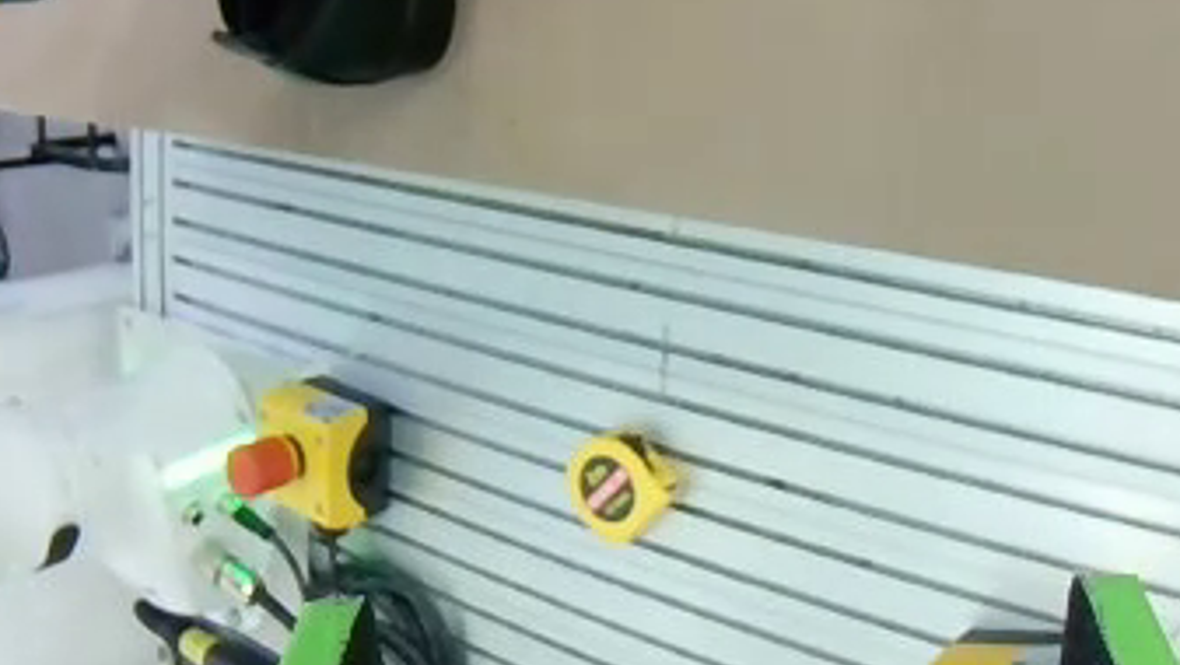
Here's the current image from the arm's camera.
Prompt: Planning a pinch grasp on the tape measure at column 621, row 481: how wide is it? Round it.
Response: About 2 inches.

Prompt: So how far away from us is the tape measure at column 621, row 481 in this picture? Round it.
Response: It's 28 inches away.

